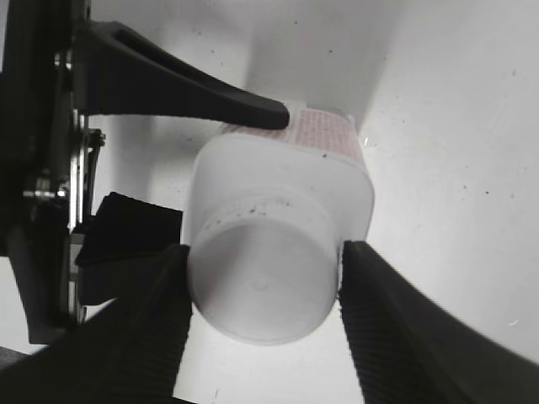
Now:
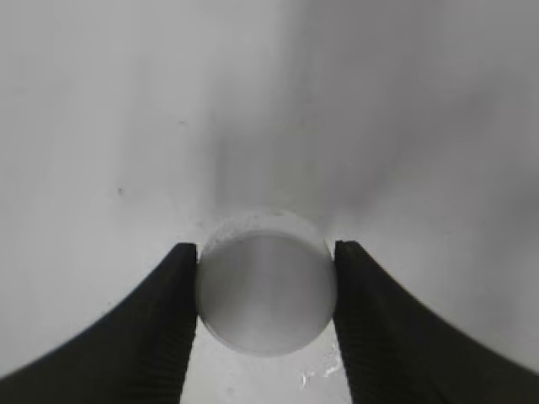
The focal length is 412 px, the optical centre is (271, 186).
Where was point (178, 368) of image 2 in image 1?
on the gripper
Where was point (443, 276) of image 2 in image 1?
out of view
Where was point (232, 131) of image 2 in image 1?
out of view
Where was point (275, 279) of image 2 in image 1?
out of view
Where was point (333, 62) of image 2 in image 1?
out of view
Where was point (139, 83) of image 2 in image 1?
out of view
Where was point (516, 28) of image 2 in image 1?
out of view
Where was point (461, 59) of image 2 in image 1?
out of view
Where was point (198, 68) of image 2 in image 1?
out of view
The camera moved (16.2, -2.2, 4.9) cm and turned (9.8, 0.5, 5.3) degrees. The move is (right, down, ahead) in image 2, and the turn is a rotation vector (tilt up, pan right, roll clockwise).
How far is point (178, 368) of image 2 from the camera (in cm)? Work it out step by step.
Match in image 1: it moves with the camera, so can't triangulate
Depth ≈ 9.7 cm
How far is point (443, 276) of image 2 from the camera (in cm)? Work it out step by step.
Match in image 1: out of view, so can't triangulate
Depth ≈ 15.3 cm
